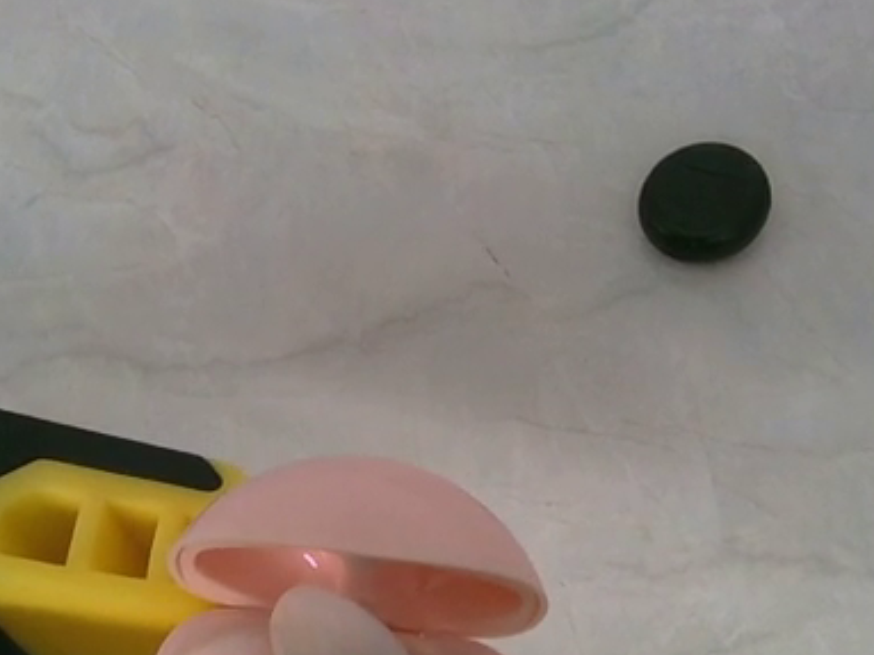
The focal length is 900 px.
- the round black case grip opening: 4.8 cm
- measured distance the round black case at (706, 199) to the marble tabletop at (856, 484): 12.1 cm
